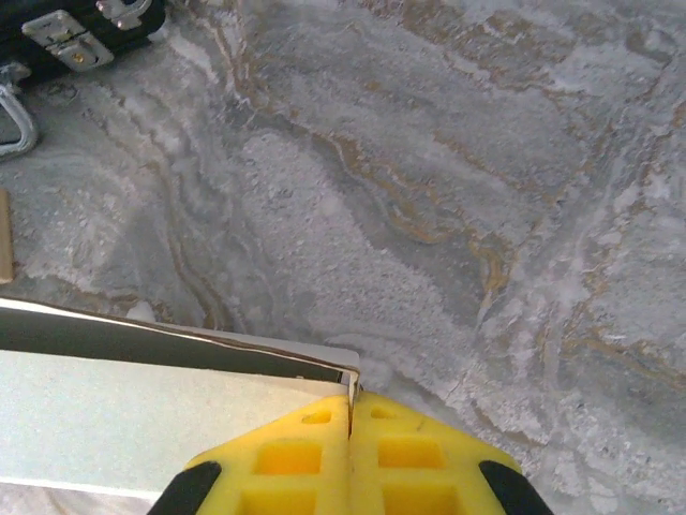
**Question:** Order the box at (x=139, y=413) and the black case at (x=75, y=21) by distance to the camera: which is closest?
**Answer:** The box.

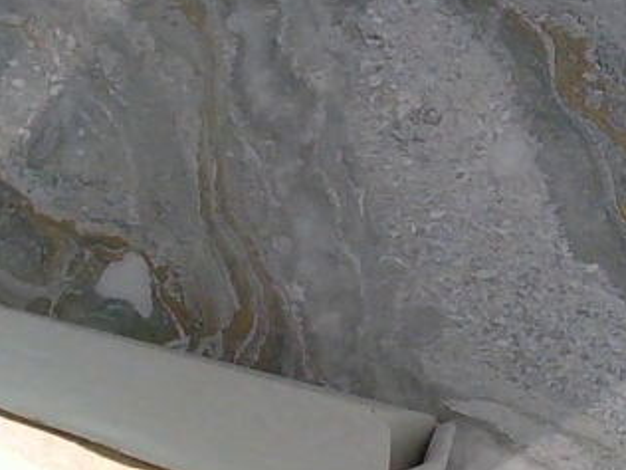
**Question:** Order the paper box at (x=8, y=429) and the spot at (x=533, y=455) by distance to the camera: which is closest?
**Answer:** The paper box at (x=8, y=429).

